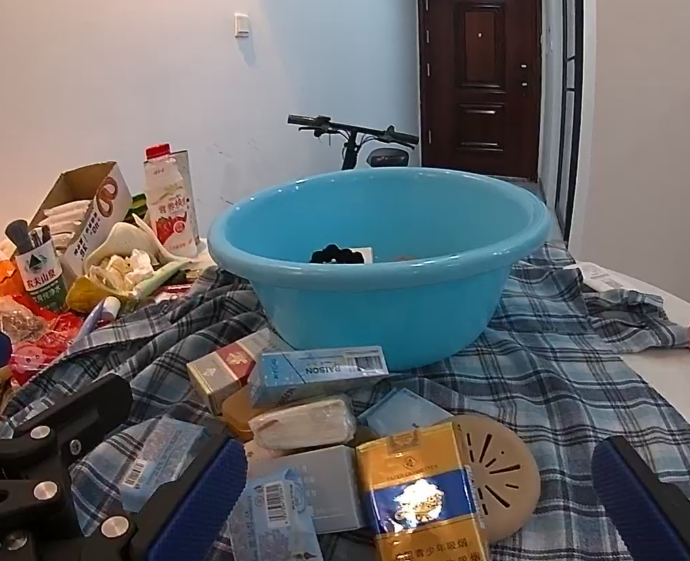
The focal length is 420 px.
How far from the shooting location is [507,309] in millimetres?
393

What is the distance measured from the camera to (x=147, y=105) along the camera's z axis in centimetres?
102.4

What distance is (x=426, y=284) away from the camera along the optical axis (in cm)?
26.2

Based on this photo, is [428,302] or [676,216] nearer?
[428,302]

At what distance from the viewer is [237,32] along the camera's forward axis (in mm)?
1303

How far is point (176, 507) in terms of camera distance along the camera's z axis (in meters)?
0.077

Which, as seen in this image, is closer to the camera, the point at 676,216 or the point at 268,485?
the point at 268,485

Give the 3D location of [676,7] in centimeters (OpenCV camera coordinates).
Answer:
(109.2, -103.4, 88.4)

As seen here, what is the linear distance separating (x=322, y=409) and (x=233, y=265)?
0.391 ft

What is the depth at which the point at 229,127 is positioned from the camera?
1385 millimetres

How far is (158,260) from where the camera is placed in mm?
609

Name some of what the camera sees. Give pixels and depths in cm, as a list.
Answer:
- yellow carton (423, 515): 17.7 cm
- blue basin (379, 294): 26.3 cm

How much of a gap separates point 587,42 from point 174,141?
149.2 cm

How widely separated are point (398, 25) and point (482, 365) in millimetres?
3402

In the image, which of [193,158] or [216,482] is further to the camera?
[193,158]

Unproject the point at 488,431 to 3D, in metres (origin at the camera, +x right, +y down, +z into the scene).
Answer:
(0.084, 0.090, 0.227)

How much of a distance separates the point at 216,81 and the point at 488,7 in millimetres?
3197

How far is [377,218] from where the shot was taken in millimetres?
502
